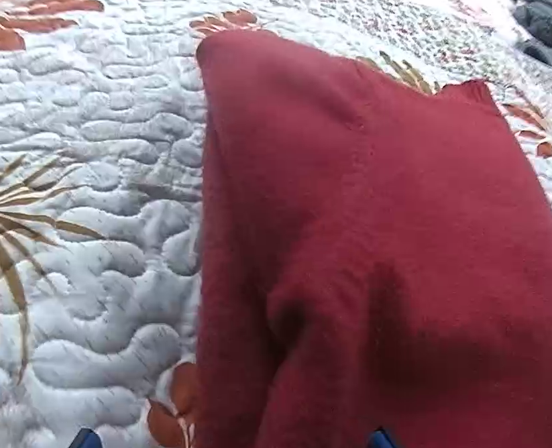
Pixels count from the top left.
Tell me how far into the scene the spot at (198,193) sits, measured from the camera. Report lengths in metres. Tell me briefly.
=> In camera coordinates, the spot at (198,193) has a depth of 0.210 metres.
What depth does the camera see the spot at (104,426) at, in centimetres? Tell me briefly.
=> The estimated depth of the spot at (104,426) from the camera is 13.9 centimetres.
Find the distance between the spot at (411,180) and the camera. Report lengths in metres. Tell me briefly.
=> The camera sees the spot at (411,180) at a depth of 0.197 metres.
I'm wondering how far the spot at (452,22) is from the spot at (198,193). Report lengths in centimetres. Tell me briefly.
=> The spot at (198,193) and the spot at (452,22) sit about 54.1 centimetres from each other.
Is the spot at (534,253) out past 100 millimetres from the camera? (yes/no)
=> yes
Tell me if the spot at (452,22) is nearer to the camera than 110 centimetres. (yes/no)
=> yes
